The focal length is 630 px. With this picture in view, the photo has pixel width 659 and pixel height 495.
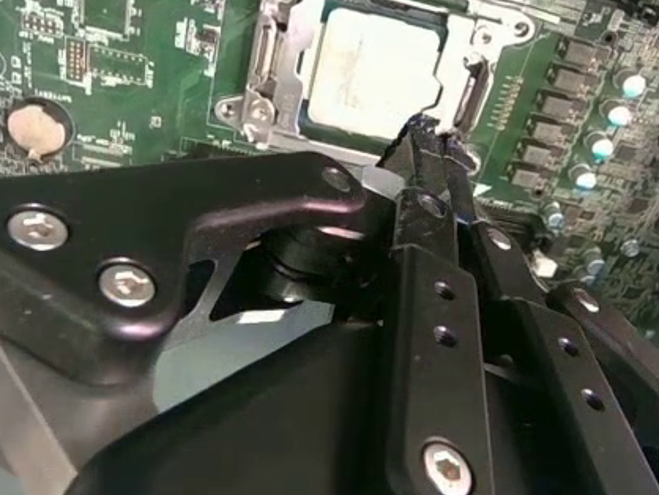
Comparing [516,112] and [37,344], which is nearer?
[37,344]

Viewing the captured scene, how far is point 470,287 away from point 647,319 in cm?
22.8

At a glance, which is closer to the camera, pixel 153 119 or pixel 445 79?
pixel 445 79

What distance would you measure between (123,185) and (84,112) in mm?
167

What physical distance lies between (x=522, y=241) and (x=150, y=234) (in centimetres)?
20.3

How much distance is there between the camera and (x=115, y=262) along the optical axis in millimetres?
74

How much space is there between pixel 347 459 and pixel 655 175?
22.0 centimetres

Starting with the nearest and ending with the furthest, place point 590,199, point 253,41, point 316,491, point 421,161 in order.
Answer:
point 316,491, point 421,161, point 253,41, point 590,199

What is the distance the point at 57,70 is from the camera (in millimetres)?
225

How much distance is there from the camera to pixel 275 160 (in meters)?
0.107

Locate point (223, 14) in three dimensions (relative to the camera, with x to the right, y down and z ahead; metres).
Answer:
(-0.036, -0.079, 0.210)

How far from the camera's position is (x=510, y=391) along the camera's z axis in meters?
0.088

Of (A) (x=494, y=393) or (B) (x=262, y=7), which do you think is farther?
(B) (x=262, y=7)

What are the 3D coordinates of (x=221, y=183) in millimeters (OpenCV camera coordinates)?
(-16, -10, 95)

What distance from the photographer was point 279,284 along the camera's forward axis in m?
0.108

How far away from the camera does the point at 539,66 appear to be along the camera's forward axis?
0.706 feet

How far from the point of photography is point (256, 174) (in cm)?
10.1

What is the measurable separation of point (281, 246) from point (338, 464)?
1.81 inches

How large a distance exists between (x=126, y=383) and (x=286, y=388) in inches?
0.70

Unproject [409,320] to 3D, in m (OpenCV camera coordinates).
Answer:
(0.010, 0.009, 0.082)

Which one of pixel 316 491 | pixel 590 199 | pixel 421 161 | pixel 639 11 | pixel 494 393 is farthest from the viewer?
pixel 590 199

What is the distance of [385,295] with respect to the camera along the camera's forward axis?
0.093 metres

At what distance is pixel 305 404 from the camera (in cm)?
7.3
